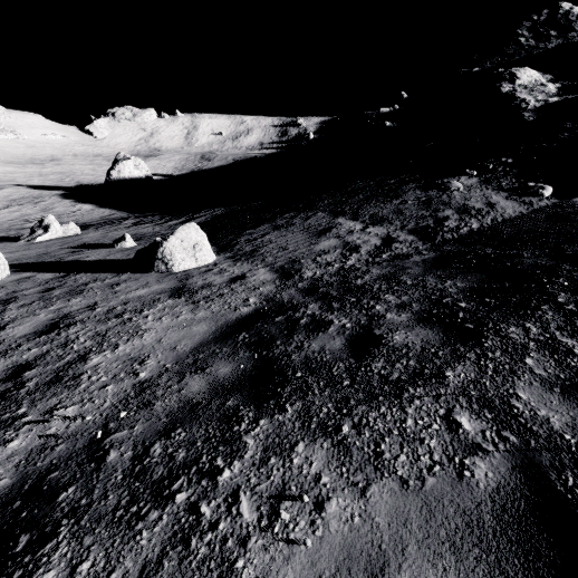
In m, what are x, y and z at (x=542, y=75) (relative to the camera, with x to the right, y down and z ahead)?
(17.27, -14.47, 23.66)

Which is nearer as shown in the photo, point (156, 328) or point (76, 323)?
point (156, 328)

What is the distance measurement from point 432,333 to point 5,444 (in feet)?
13.7

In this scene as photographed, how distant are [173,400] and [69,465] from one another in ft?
3.07

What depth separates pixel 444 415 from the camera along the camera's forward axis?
2.62 m

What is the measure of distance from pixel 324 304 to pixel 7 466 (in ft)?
12.8

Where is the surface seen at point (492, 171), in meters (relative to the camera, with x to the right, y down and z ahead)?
(8.00, -4.60, 13.68)

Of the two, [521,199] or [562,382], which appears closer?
[562,382]

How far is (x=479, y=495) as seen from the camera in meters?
2.01

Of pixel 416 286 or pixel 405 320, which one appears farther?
pixel 416 286

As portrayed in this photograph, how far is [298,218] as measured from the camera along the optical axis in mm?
12961

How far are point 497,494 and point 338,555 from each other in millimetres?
981

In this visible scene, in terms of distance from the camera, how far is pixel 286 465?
2406mm

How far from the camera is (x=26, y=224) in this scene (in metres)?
24.9

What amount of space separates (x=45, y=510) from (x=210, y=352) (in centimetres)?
222

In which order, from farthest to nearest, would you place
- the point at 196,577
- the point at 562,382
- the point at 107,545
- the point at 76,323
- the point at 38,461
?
the point at 76,323 → the point at 38,461 → the point at 562,382 → the point at 107,545 → the point at 196,577

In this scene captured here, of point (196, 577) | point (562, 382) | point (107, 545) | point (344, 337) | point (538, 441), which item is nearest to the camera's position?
point (196, 577)

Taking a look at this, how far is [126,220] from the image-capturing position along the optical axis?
74.1 feet

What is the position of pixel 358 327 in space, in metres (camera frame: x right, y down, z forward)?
(0.87, 0.47, 4.34)

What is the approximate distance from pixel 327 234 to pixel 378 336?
621 cm

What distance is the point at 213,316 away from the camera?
557 centimetres

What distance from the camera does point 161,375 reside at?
4068 mm

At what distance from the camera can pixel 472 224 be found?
9.42m
